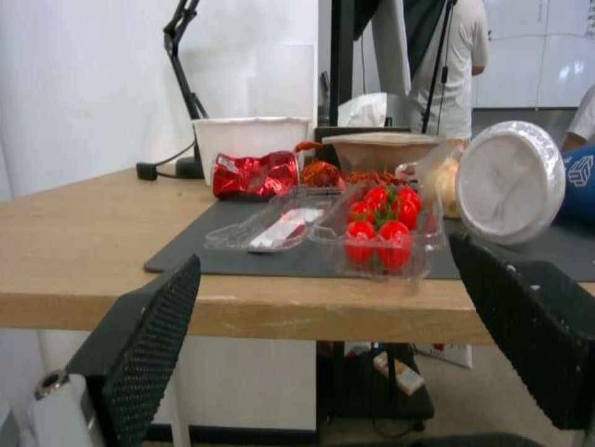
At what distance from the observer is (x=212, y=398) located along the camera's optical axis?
0.98 m

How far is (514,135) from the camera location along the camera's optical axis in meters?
0.25

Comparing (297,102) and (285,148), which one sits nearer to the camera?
(285,148)

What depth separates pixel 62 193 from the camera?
492mm

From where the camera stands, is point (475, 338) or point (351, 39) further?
point (351, 39)

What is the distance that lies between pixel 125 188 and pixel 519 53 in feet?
9.12

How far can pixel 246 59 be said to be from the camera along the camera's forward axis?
2.510 ft

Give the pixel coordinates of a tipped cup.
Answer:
[511, 180]

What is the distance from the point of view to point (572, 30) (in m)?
2.22

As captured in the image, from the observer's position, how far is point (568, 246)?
272 mm

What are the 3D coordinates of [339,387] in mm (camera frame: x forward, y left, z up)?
(1082, -140, -424)

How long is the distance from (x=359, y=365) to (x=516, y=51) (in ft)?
7.36

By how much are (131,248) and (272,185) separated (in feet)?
0.64

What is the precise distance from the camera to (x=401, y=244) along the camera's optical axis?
0.20m

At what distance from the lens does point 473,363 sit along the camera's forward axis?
1.36 meters

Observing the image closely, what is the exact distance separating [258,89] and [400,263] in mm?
640

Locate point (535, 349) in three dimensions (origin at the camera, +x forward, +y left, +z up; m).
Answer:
(0.078, -0.061, -0.023)

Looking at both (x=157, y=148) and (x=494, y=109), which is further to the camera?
(x=494, y=109)
